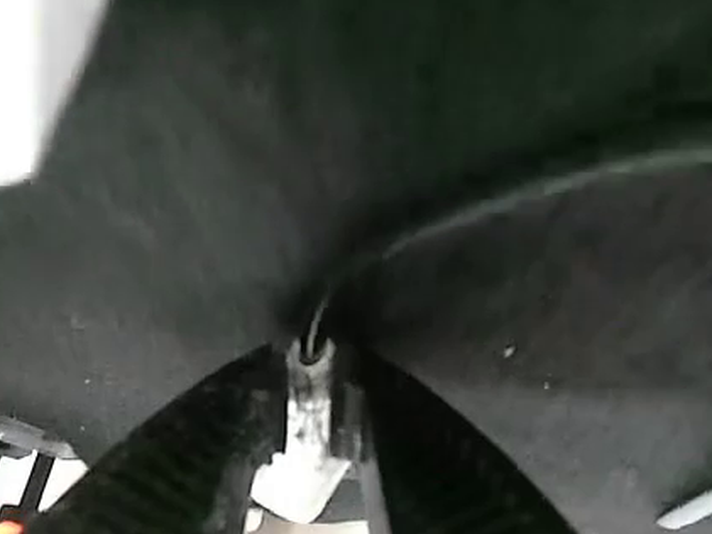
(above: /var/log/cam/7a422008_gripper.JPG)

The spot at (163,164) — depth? 0.084 metres
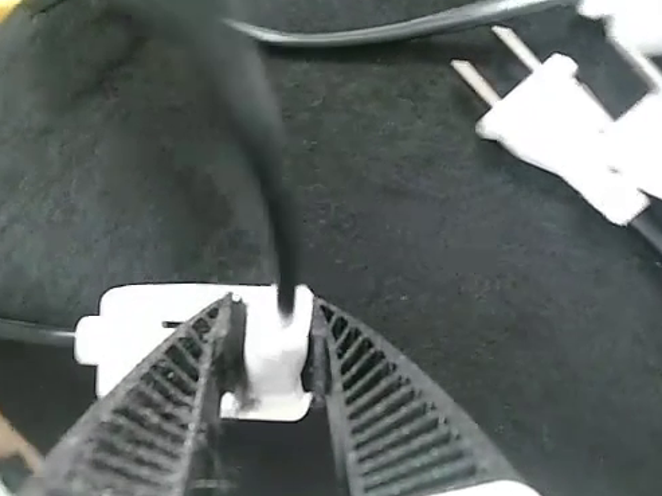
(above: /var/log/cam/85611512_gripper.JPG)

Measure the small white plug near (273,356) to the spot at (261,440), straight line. 0.037 metres
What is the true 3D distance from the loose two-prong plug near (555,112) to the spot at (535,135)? 0.007 metres
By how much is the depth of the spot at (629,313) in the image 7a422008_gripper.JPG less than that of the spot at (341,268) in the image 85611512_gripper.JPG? 0.053 metres
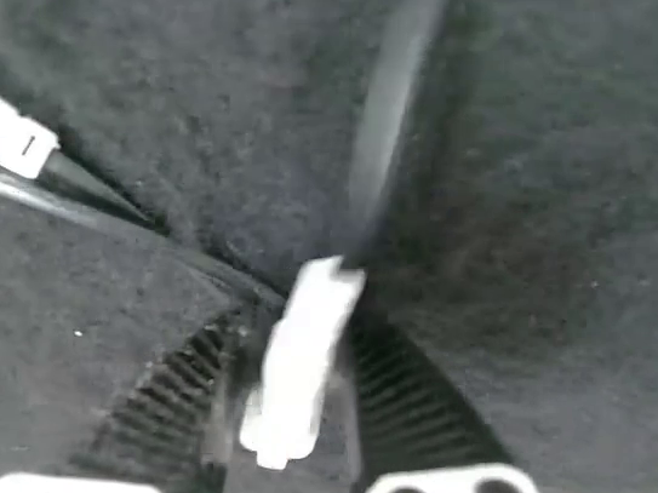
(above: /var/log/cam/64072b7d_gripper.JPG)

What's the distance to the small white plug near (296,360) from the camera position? 0.109 metres
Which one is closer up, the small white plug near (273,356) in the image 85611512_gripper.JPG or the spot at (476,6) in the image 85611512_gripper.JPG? The small white plug near (273,356) in the image 85611512_gripper.JPG
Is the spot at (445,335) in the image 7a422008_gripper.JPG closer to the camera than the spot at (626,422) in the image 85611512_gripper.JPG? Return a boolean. True
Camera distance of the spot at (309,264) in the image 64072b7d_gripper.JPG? 0.109 metres
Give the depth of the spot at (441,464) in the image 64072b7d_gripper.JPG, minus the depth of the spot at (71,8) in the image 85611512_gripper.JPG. -0.077 metres
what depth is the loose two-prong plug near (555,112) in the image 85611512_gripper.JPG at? 0.137 metres
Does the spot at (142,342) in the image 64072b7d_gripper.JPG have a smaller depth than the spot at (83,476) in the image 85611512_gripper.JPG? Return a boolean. False
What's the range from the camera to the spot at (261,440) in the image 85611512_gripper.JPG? 0.150 metres
